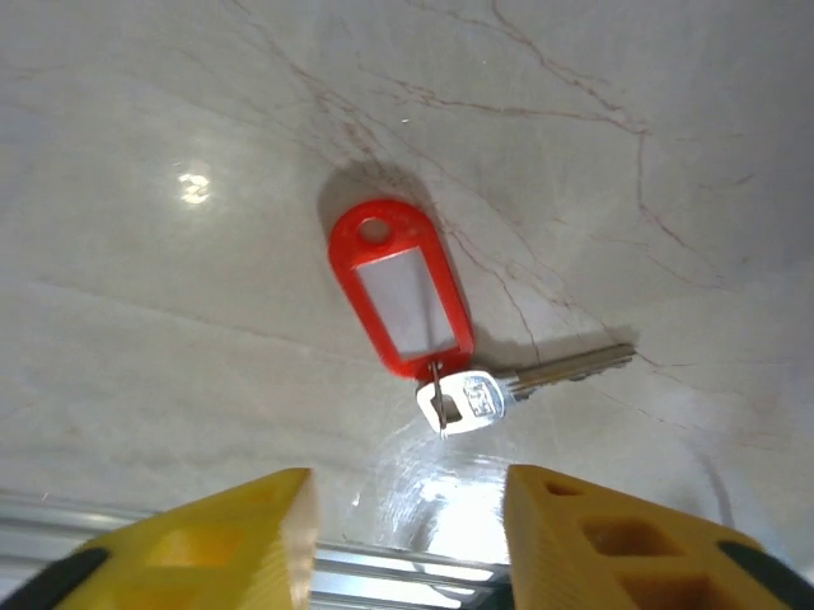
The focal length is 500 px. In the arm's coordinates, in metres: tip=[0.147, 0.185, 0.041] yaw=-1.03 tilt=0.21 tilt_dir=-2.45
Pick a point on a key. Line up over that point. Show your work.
Key: at (464, 397)
Going straight down, the gripper lands at: (402, 362)
Error right in the picture: about 0.016 m
Error up in the picture: about -0.012 m
Picture right, in the arm's axes = (cos(yaw), sin(yaw)) = (cos(-1.03), sin(-1.03)) = (0.515, -0.857)
Picture up, in the arm's axes = (-sin(yaw), cos(yaw)) = (0.857, 0.515)
Move = error right * picture right + error up * picture up = 0.016 * (0.515, -0.857) + (-0.012) * (0.857, 0.515) = (-0.002, -0.020) m
New position = tip + move = (0.147, 0.185) + (-0.002, -0.020) = (0.145, 0.165) m
Length of the move = sqrt((-0.002)^2 + (-0.020)^2) = 0.02010 m
Already lined up (within 0.02 m)? 0.02010 >= 0.02, so no
